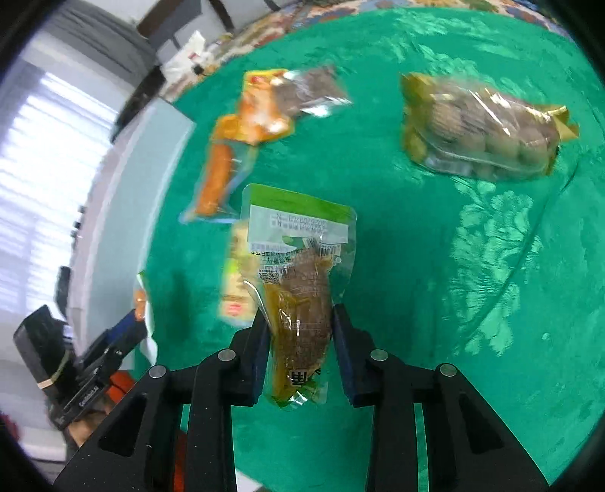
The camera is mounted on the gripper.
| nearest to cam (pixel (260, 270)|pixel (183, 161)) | pixel (260, 270) |
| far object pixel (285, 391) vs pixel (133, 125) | pixel (133, 125) |
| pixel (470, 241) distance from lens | 10.1 centimeters |
